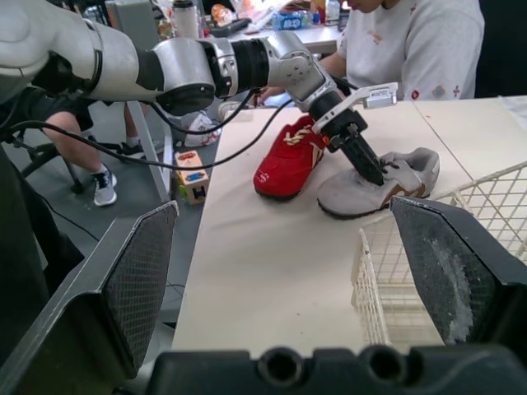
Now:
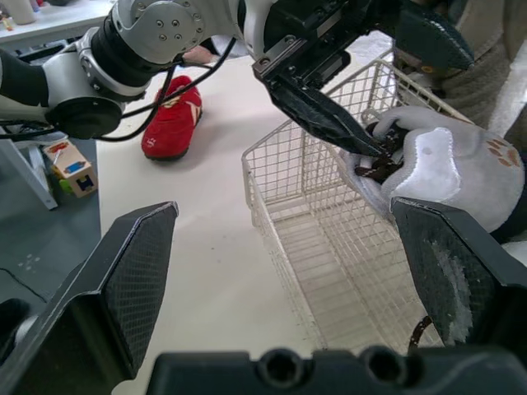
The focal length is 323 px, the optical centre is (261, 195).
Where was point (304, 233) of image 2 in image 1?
[415, 333]
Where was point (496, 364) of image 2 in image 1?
on the gripper
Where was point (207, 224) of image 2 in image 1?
[299, 283]
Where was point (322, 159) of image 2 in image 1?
hidden
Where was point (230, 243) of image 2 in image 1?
[319, 315]
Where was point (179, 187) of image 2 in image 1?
[279, 231]
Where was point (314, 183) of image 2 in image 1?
hidden
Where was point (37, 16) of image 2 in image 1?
hidden
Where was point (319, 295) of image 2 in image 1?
out of view
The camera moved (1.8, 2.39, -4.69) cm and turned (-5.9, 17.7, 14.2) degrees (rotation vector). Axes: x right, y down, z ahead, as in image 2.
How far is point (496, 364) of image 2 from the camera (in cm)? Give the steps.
Same point in image 1: it moves with the camera, so can't triangulate
Depth by eye ≈ 4.5 cm
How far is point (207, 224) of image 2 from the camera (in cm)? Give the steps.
Same point in image 1: (299, 283)
Lens distortion: small
Corrected for the turn = (299, 283) rotated by (5.9, -17.7, -14.2) degrees = (216, 249)
Shift in y = 249 - 224 = 25 px
Pixels from centre = 249 - 195 = 54 px
Depth = (focal length * move down - pixels from centre * move ahead) / shift = (323 * 2.39 - 54 * (-4.69)) / 25 = (771.97 - (-253.26)) / 25 = 1025.23 / 25 = 41.0 cm
